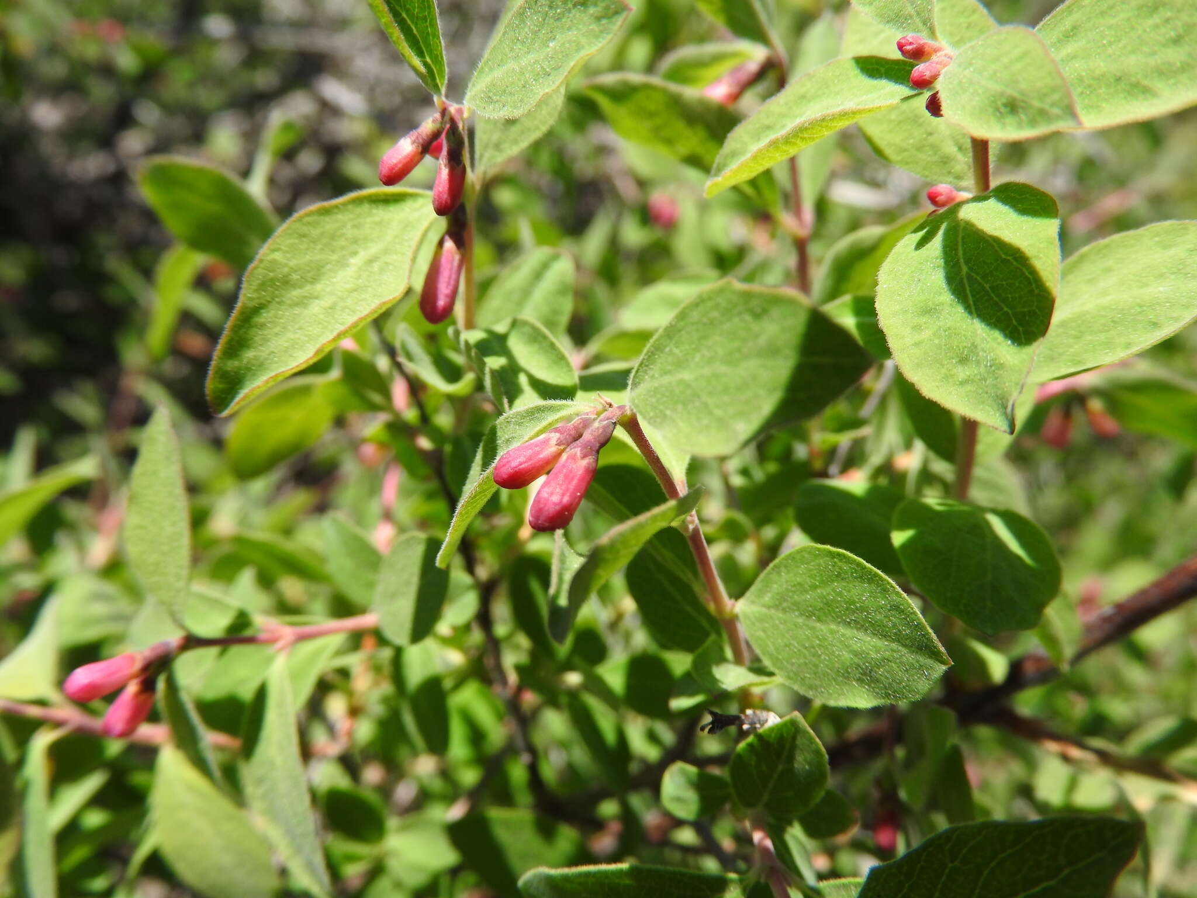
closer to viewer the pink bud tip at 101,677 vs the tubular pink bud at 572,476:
tubular pink bud
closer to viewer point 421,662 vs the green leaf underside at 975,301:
green leaf underside at 975,301
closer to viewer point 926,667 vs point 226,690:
point 926,667
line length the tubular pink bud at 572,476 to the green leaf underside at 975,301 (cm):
3
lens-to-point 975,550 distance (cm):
10
